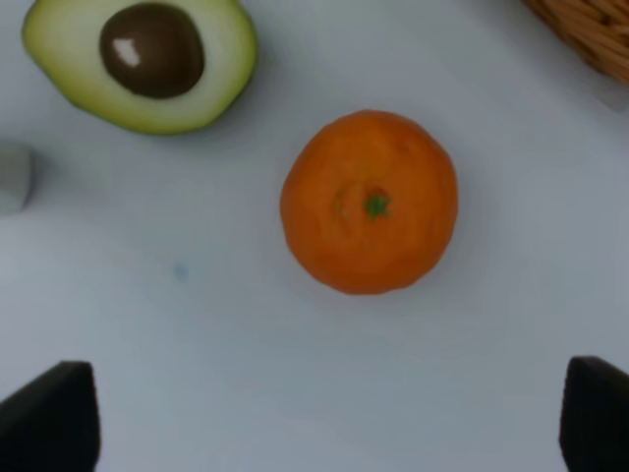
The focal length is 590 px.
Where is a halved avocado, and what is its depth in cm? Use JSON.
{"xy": [142, 59], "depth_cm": 21.6}
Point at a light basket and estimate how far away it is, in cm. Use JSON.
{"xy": [590, 33], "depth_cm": 23.1}
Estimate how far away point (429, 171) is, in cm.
23.2
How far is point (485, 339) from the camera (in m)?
0.296
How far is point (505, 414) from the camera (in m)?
0.299
